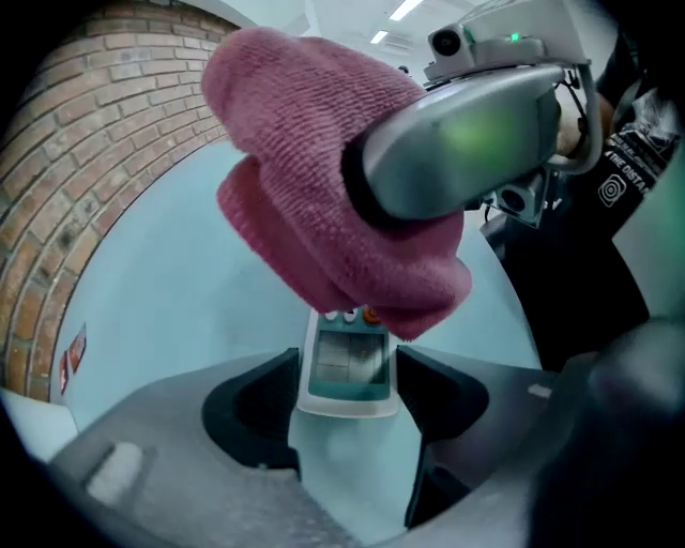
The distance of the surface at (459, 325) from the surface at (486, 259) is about 107 millimetres.
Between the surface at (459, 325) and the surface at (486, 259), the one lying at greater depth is the surface at (486, 259).
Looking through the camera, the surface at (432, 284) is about 62 millimetres away.
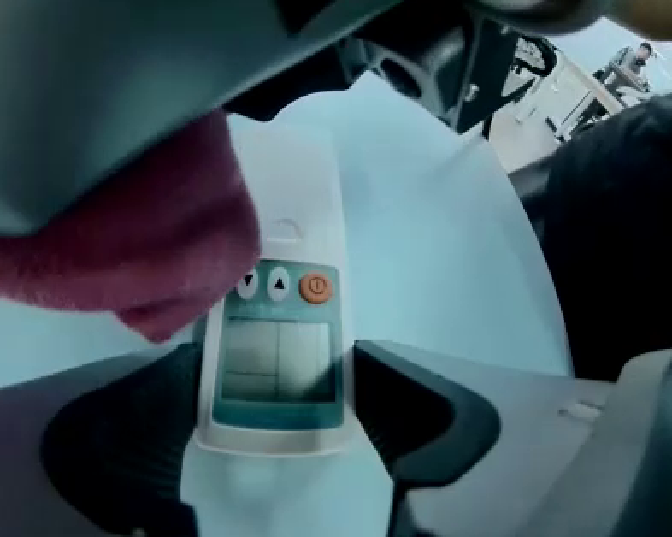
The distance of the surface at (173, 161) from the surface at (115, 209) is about 20 millimetres.
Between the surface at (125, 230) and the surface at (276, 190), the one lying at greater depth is the surface at (276, 190).
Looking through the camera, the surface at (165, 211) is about 59 millimetres away.
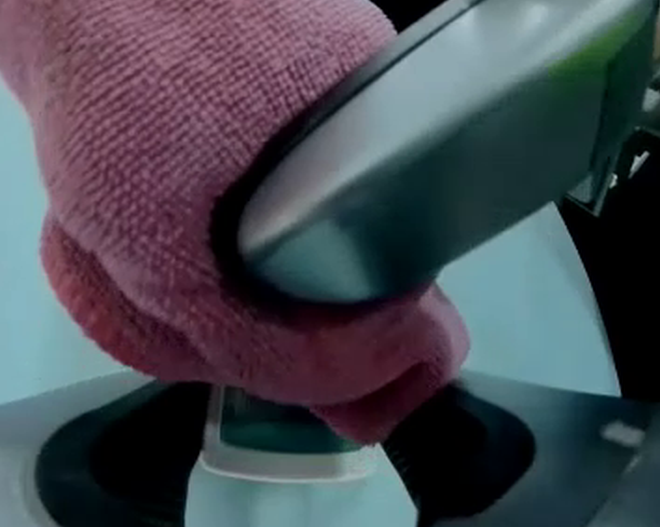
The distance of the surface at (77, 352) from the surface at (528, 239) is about 252 millimetres.
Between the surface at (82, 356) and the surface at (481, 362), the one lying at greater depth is the surface at (481, 362).
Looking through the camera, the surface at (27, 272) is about 91 millimetres away.
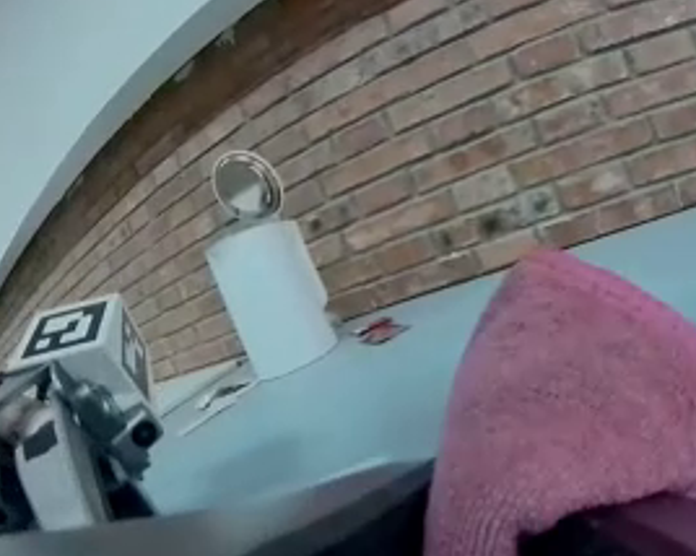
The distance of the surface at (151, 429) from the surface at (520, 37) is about 689 millimetres.
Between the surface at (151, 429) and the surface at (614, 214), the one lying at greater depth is the surface at (614, 214).
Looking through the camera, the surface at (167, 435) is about 549 millimetres away.
